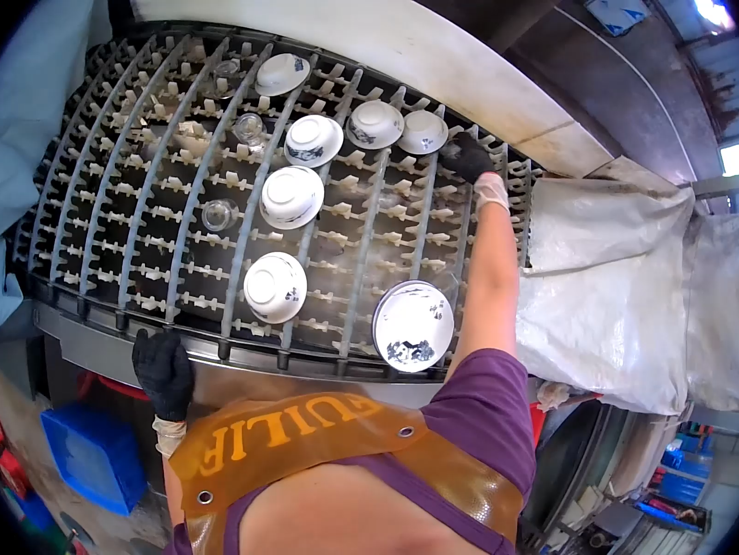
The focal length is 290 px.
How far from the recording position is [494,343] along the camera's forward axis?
300mm

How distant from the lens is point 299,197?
426 mm

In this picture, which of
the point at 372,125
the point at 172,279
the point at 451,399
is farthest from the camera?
the point at 372,125

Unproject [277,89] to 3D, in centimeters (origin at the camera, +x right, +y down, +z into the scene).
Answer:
(-17.5, -34.8, 42.4)

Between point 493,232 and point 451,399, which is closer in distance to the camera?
point 451,399

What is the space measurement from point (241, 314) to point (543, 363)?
0.596 meters

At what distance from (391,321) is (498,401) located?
0.272 m

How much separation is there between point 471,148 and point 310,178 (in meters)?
0.304

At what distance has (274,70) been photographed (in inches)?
16.17

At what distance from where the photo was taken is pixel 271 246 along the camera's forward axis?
47.9 centimetres

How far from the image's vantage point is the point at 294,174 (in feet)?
1.407

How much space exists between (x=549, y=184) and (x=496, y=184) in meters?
0.343

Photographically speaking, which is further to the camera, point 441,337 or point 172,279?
point 441,337

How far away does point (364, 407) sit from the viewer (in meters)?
0.284

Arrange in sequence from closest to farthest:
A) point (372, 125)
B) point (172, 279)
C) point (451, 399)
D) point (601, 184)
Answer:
point (451, 399)
point (172, 279)
point (372, 125)
point (601, 184)

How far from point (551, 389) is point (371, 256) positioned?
635 millimetres

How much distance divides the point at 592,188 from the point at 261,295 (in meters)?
0.849

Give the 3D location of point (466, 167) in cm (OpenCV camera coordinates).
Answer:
(17.9, -20.5, 47.9)

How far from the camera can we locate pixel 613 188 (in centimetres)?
56.2

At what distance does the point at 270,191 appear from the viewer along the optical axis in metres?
0.419

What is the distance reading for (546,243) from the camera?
0.629 meters

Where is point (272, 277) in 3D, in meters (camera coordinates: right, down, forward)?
(-0.146, 0.000, 0.410)

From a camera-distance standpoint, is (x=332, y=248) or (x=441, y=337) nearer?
(x=441, y=337)
